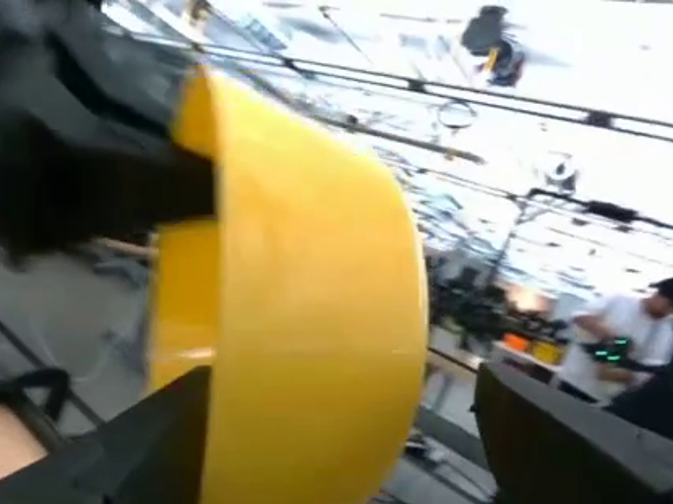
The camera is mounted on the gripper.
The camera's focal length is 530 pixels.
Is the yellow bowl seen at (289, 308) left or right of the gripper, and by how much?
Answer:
left: 11mm
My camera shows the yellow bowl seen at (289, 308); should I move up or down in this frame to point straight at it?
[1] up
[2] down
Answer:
1
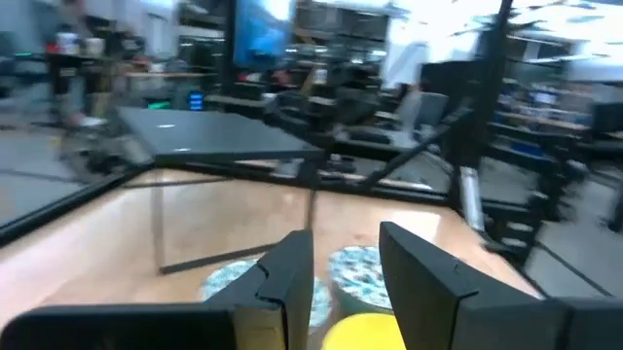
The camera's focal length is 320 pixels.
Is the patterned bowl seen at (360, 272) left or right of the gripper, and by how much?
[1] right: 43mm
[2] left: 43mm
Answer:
1
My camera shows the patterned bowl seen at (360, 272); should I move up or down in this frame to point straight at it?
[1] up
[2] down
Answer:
2
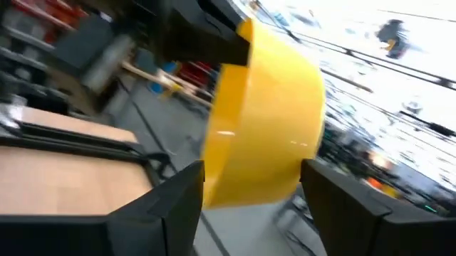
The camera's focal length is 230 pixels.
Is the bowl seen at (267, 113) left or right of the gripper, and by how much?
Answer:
right: 7mm
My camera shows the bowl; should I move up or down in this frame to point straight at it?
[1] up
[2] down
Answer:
1
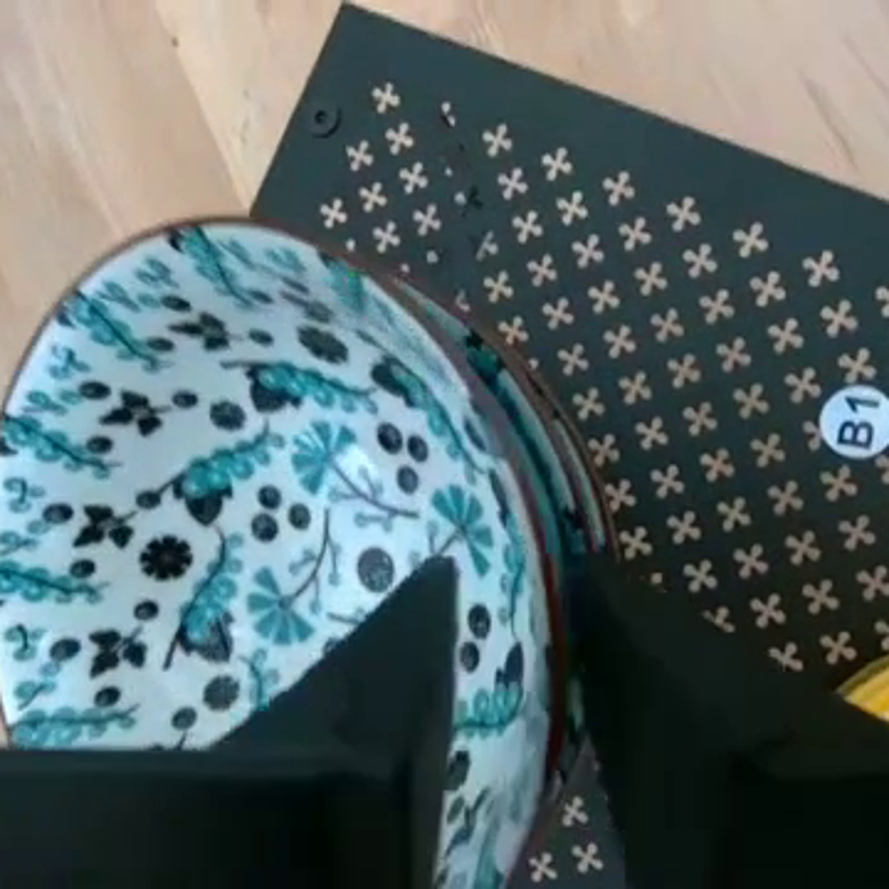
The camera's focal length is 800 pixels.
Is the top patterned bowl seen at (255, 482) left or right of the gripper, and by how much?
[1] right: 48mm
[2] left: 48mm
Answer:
2
